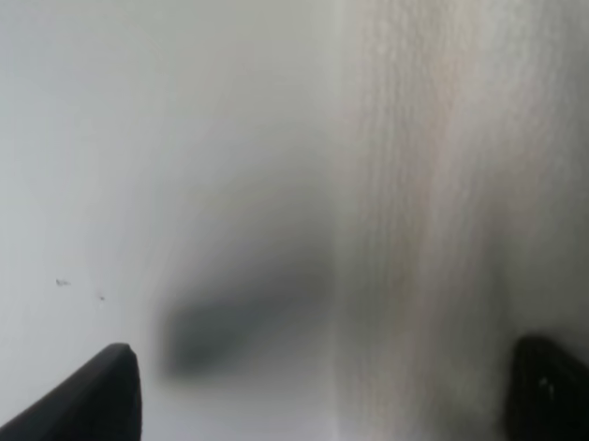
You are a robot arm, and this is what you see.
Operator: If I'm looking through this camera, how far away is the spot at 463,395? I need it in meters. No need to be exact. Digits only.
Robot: 0.12
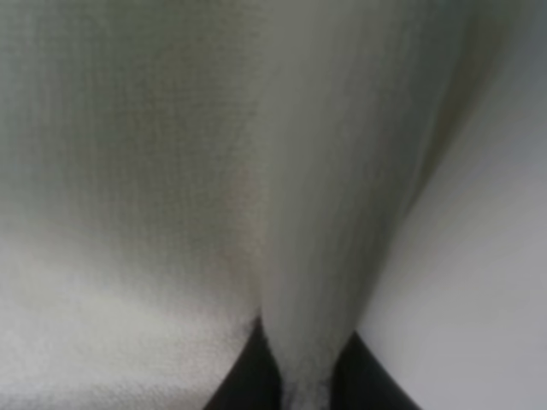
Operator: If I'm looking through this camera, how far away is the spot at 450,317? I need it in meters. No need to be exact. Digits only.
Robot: 0.12
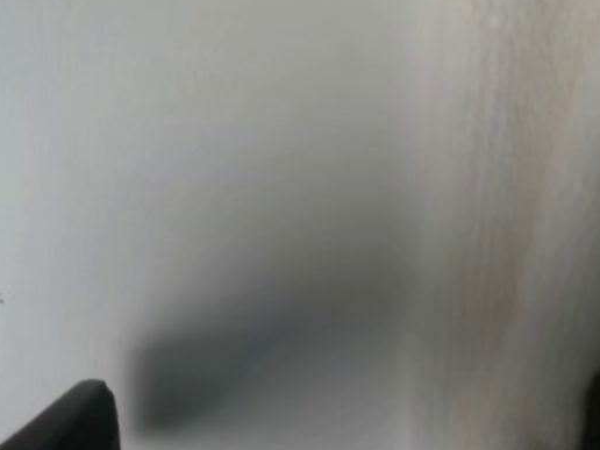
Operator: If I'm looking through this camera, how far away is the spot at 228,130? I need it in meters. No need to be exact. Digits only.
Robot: 0.11
